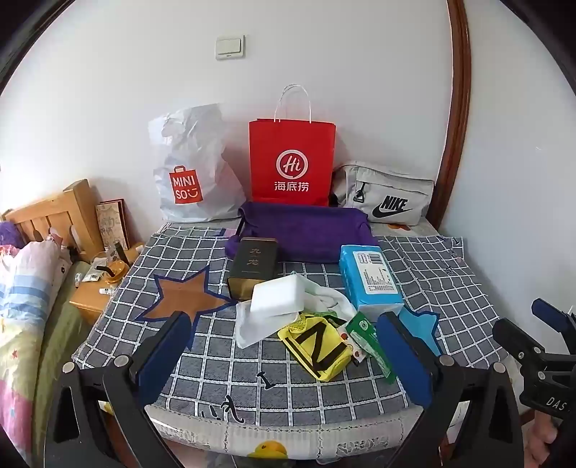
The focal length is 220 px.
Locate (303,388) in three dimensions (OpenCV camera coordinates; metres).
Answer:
(0.027, 0.198, 0.274)

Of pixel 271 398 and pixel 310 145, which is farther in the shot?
pixel 310 145

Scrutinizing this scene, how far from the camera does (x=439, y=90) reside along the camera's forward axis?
49.8cm

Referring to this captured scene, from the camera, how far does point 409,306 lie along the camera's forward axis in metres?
0.40

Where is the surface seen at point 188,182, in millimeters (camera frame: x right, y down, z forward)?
(-243, -171, 503)

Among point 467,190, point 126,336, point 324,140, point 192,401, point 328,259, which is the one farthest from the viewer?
point 467,190

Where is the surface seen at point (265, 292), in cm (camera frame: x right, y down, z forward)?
(-2.9, 6.5, 33.5)

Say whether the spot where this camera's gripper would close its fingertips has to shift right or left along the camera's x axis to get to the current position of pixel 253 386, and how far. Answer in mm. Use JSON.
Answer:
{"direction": "left", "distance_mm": 44}

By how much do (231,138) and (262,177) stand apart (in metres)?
0.18

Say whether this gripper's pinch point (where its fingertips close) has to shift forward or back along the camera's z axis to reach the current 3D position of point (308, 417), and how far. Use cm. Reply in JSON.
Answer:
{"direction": "forward", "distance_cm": 10.4}

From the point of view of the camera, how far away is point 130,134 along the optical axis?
22.38 inches

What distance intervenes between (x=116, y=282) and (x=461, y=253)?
42.16 inches

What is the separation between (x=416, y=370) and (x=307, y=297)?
29.7 cm

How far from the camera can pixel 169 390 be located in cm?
24.5

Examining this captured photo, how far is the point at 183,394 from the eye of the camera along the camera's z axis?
0.806 feet

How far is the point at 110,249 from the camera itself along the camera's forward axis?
65.2cm

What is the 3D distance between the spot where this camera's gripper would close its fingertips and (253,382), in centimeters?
21.8

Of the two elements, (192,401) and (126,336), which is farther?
(126,336)

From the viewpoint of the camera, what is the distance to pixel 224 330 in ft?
1.13

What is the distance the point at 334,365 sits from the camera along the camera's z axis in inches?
10.62

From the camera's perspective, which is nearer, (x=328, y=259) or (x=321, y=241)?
(x=328, y=259)

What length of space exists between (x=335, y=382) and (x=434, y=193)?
2.738ft

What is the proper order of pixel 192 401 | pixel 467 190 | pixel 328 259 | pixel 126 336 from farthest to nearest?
pixel 467 190 → pixel 328 259 → pixel 126 336 → pixel 192 401

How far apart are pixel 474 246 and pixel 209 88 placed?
1023 millimetres

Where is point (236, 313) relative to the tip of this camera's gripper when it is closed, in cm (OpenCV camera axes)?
(-8.5, 7.7, 24.8)

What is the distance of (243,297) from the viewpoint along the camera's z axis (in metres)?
0.40

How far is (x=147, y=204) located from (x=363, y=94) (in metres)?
0.87
